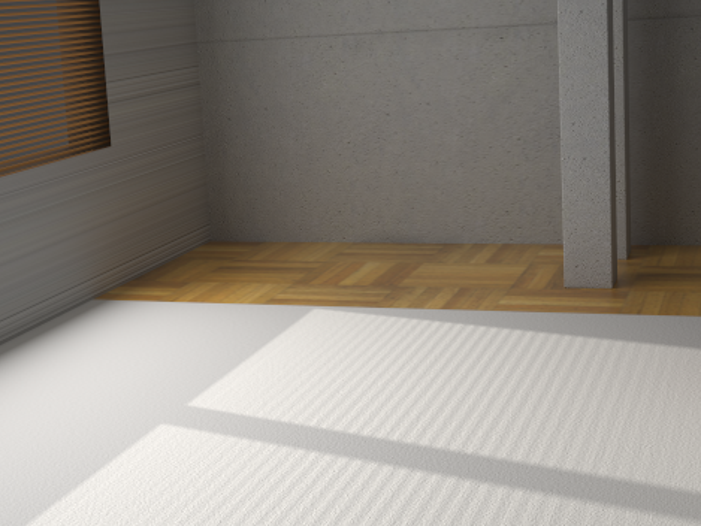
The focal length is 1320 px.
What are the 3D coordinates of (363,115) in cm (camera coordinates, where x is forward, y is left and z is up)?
(685, -7, 76)

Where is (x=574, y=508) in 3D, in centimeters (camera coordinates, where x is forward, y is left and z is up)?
(338, -56, -61)

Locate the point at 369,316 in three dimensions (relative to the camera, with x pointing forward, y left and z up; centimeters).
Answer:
(542, -8, -22)

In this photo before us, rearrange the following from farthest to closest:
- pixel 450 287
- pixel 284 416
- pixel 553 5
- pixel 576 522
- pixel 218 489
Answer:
1. pixel 553 5
2. pixel 450 287
3. pixel 284 416
4. pixel 218 489
5. pixel 576 522

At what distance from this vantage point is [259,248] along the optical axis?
6.97m

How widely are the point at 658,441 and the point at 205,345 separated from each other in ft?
6.21

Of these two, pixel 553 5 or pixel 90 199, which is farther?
pixel 553 5

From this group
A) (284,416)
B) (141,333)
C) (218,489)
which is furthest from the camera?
(141,333)

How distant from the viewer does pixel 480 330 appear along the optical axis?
5.11 m

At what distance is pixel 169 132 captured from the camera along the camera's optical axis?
6.72m

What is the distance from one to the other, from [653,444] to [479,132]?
122 inches

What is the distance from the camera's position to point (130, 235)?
6316 millimetres

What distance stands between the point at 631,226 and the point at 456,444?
2.98 m

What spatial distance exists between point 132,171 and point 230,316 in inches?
46.1

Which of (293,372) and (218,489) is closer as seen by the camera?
(218,489)

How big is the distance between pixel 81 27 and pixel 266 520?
3.28 m

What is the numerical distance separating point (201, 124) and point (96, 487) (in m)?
3.73

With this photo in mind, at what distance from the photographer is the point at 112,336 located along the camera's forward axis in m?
5.27

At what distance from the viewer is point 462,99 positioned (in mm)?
6680

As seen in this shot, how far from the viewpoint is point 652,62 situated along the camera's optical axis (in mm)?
6379

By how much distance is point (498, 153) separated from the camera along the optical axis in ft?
21.9

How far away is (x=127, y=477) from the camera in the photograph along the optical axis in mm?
3710

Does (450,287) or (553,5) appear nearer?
(450,287)
